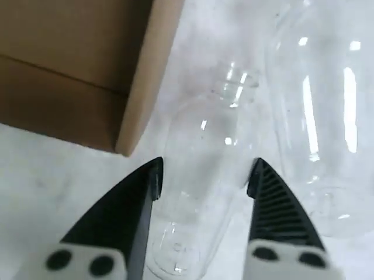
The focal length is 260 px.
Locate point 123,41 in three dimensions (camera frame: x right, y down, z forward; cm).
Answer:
(-3.5, -4.9, 13.1)

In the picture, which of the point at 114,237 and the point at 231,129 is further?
the point at 231,129

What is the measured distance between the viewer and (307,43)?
5.33 inches

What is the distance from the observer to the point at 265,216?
0.097 metres

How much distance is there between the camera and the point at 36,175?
0.166 meters

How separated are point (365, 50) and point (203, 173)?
109mm

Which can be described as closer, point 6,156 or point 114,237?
point 114,237

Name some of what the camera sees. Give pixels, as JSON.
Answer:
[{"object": "clear plastic bottle", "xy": [204, 163]}]

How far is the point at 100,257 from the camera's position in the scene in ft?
0.244

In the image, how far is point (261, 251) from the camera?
0.079 m

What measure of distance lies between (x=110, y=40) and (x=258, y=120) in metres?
0.089

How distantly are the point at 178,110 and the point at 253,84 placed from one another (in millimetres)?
44

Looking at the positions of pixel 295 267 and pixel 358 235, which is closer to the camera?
pixel 295 267

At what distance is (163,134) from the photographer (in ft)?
0.510

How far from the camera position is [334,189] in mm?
167

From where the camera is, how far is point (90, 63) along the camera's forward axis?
0.439 feet

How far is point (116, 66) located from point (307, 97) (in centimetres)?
10.3

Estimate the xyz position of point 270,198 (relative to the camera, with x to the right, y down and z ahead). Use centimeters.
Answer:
(3.1, 2.4, 10.7)
